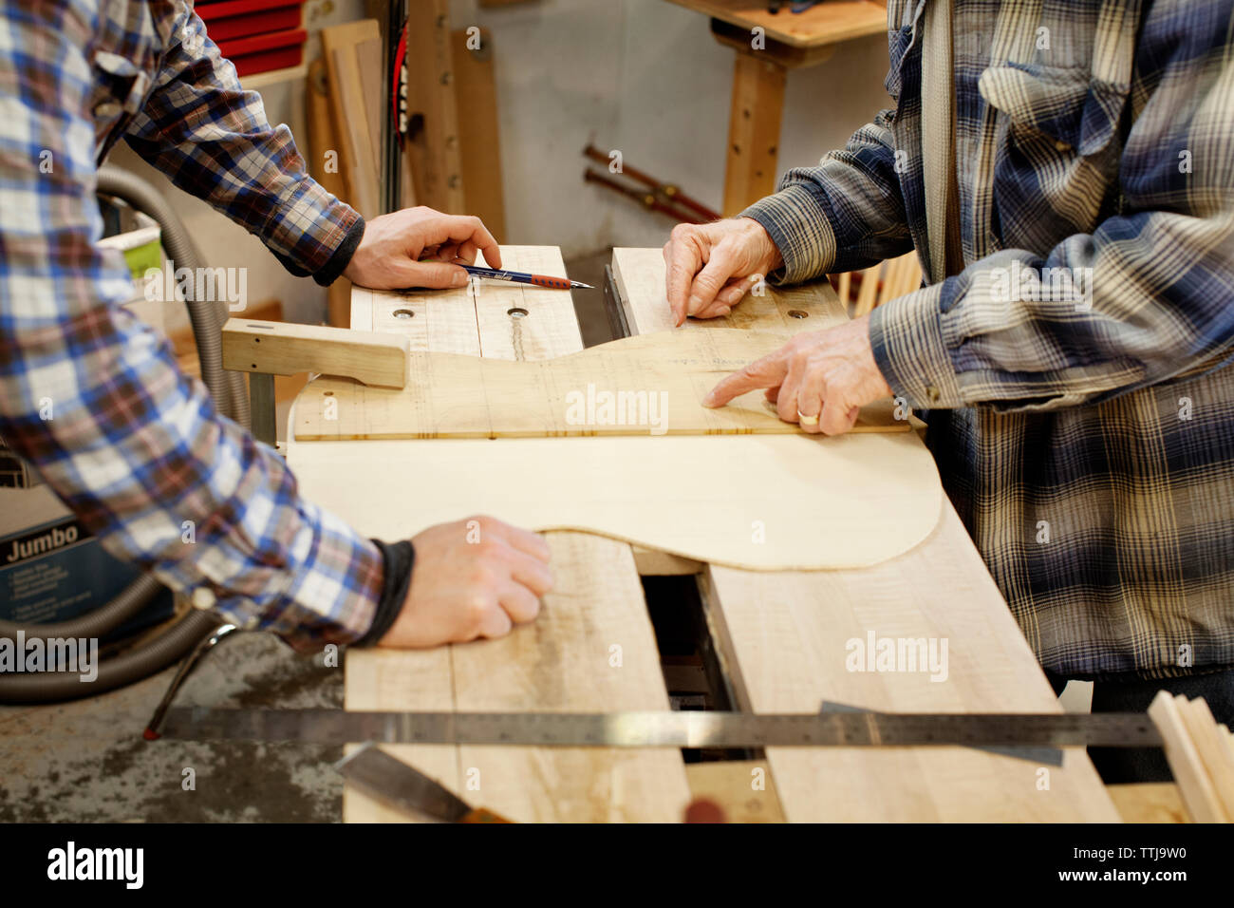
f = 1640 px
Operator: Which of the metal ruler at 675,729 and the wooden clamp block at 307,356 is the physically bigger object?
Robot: That's the metal ruler.
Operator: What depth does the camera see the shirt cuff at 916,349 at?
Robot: Somewhere near 119.0 cm.
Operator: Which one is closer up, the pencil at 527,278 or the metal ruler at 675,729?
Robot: That would be the metal ruler.
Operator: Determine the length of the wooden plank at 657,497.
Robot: Around 46.3 cm, longest side.
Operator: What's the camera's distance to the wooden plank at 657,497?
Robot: 118.3 cm, roughly.
